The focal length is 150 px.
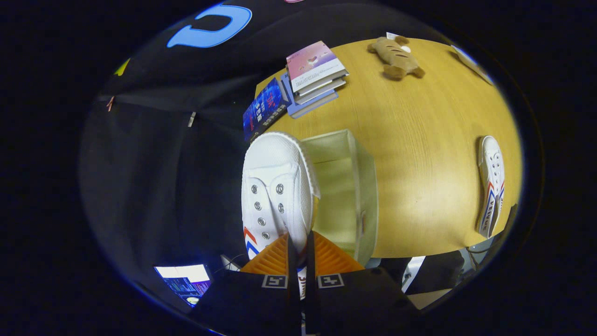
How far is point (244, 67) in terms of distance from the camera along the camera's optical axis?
0.561 metres

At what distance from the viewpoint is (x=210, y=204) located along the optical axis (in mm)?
794

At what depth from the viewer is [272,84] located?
0.476m

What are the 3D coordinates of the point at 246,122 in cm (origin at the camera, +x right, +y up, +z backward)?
(-23.8, 25.2, -59.5)

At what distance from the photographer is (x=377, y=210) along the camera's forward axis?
30.3 cm

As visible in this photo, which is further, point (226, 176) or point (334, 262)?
point (226, 176)

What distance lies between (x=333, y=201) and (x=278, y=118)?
390 millimetres

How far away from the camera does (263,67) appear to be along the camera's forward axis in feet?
1.966

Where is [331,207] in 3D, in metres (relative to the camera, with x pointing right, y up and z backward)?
(0.075, -0.098, -0.378)

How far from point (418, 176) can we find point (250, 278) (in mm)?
348

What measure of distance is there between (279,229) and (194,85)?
98.8 centimetres

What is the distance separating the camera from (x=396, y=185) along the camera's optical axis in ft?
0.962

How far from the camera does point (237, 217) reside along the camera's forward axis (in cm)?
90.2

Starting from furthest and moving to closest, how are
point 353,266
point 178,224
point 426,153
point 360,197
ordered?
1. point 178,224
2. point 426,153
3. point 360,197
4. point 353,266

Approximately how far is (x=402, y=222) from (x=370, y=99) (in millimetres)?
359

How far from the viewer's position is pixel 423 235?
0.235 meters

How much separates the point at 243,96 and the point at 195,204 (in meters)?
0.819

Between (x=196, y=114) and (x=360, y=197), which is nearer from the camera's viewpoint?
(x=360, y=197)

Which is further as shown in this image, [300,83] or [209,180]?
[209,180]

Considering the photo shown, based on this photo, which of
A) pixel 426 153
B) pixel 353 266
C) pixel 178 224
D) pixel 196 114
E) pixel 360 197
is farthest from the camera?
pixel 196 114

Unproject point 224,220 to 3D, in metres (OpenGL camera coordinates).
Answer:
(-0.492, -0.337, -0.839)

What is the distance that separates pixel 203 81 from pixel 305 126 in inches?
28.88

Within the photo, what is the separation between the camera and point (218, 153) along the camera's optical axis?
859 mm
